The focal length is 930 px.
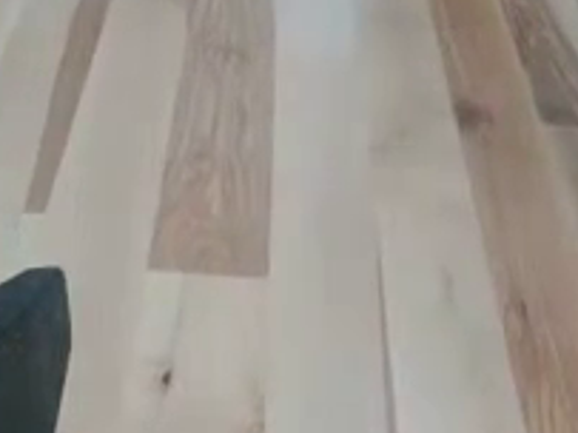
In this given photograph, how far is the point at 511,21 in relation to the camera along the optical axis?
51.9 centimetres

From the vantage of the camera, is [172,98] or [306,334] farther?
[172,98]

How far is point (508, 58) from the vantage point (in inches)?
19.30

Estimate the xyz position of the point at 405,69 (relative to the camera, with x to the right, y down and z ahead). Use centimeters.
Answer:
(5.9, -7.5, 47.1)

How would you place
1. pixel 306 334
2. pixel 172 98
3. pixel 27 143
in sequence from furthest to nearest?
pixel 172 98 > pixel 27 143 > pixel 306 334

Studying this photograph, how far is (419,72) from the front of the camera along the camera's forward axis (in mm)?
470

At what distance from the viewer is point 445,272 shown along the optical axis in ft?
1.203

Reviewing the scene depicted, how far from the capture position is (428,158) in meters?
0.418

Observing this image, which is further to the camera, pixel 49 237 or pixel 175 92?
pixel 175 92

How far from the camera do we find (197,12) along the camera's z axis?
49.1 cm

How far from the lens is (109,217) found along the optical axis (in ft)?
1.210

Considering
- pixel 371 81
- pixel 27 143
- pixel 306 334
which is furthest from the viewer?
pixel 371 81

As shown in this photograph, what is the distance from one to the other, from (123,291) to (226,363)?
0.158 ft

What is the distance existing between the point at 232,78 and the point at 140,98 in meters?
0.047

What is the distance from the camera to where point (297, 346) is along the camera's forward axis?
0.332 meters

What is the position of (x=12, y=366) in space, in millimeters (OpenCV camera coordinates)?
(-26, 14, 90)

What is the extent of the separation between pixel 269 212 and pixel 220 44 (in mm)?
128

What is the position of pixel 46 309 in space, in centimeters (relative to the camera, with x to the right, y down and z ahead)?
(-2.5, 1.0, 9.9)

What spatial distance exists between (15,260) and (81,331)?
0.140 ft

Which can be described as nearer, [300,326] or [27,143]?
[300,326]

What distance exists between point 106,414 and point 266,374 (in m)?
0.055

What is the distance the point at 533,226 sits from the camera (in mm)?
393

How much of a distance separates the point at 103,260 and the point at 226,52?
0.508 feet
